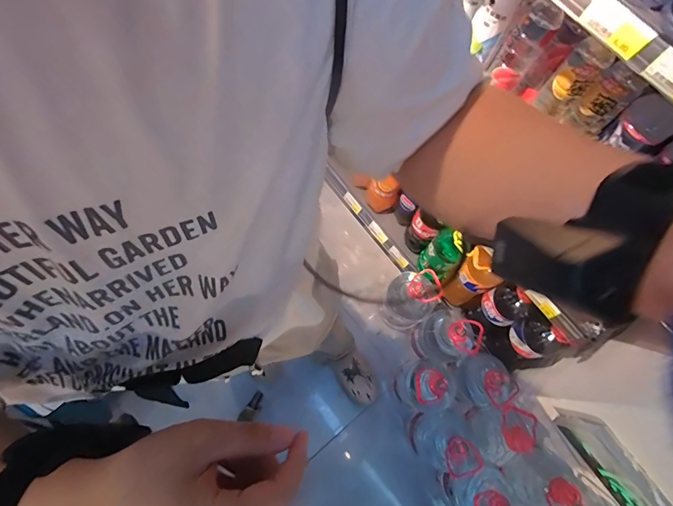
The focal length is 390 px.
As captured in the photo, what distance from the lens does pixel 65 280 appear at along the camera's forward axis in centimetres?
21.4

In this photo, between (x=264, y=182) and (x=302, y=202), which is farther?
(x=302, y=202)

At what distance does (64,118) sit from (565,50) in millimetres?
732

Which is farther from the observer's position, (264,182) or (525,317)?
(525,317)

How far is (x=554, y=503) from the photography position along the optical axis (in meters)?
1.025

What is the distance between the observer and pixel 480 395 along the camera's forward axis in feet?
3.901

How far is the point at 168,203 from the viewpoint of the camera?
0.634 ft

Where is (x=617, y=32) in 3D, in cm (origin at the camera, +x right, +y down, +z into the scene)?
(35.1, -27.4, 49.0)

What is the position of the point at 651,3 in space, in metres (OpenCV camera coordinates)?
(0.380, -0.300, 0.474)

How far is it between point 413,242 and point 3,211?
3.859 ft

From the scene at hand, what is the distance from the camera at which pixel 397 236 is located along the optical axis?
140.8 cm

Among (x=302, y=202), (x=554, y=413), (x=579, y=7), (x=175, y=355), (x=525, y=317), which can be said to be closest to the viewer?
(x=302, y=202)

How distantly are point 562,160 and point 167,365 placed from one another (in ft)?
1.045

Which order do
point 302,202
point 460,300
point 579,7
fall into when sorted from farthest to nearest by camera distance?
point 460,300 → point 579,7 → point 302,202

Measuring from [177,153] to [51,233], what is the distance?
7.0 centimetres

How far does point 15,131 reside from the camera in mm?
141

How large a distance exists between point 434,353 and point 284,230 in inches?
44.92

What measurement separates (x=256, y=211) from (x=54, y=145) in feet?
0.371

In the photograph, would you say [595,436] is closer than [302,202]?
No

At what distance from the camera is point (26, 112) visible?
13.8 centimetres

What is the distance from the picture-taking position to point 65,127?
147 millimetres

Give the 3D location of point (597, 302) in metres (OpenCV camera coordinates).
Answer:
(0.098, 0.018, 0.147)

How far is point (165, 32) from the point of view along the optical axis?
13.9 centimetres
